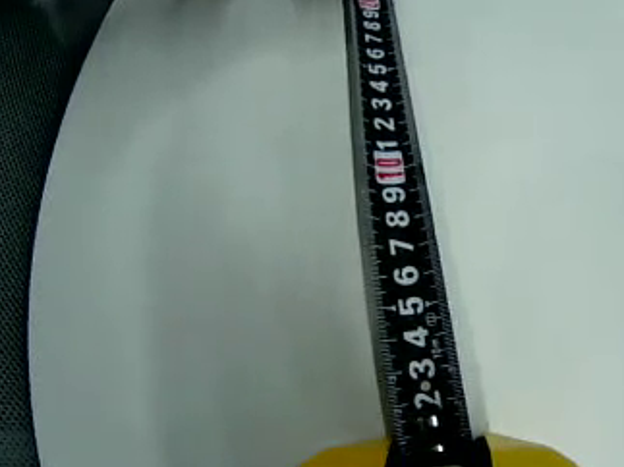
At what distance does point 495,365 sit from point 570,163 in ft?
0.276

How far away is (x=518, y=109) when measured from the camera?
0.148 meters

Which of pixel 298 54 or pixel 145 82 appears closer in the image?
pixel 298 54

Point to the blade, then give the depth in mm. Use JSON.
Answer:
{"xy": [400, 217], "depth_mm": 131}

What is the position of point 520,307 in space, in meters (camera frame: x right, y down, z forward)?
(0.069, 0.025, 0.123)

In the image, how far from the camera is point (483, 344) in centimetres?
12.3

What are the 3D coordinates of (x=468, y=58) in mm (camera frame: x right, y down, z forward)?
(66, -80, 162)

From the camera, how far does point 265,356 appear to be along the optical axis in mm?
144

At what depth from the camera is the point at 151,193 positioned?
0.185m

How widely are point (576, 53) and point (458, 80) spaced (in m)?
0.062

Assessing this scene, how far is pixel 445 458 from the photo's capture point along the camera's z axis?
102 millimetres

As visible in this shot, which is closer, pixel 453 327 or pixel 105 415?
pixel 453 327

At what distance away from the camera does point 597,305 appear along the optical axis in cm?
11.5

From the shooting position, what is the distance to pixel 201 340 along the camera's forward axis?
153 mm

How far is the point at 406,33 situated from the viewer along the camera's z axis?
0.176 meters

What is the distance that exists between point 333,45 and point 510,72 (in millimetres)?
85

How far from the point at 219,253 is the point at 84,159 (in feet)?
0.398

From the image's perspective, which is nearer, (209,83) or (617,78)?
(617,78)
